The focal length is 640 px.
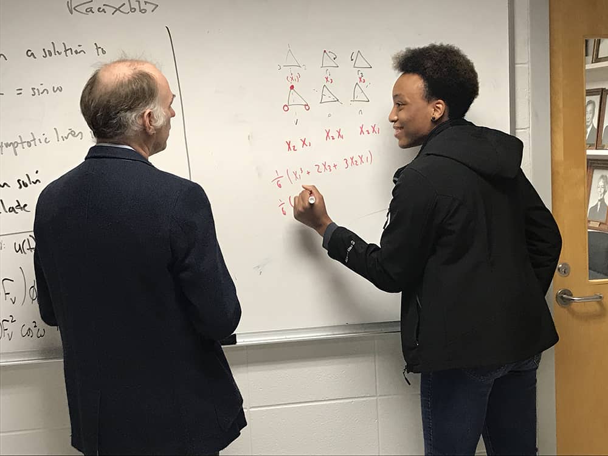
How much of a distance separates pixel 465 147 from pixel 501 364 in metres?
0.56

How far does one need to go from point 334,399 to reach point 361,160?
0.75 meters

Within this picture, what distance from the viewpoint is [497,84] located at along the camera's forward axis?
6.45ft

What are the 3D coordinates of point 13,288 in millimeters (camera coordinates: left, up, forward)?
(832, -173, 1824)

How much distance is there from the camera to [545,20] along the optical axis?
1.97m

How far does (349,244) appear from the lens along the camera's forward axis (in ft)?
5.69

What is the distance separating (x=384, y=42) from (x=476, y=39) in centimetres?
29

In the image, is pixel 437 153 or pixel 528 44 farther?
pixel 528 44

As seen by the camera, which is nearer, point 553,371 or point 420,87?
point 420,87

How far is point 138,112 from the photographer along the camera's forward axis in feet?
4.42

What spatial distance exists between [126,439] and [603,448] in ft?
5.32

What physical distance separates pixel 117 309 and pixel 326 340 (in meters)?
0.79

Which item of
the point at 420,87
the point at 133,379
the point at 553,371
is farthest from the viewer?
the point at 553,371

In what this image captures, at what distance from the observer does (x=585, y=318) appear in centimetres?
210

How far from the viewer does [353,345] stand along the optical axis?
78.9 inches

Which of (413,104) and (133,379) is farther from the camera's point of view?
(413,104)

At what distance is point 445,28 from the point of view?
193 centimetres

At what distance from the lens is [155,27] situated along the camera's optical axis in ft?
5.90

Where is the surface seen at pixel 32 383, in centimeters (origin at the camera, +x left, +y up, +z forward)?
(80, -46, 188)

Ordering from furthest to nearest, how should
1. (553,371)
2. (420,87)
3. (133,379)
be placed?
1. (553,371)
2. (420,87)
3. (133,379)

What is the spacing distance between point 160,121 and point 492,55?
1097 millimetres

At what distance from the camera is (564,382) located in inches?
83.2

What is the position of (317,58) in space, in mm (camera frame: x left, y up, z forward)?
(-39, 502, 1880)
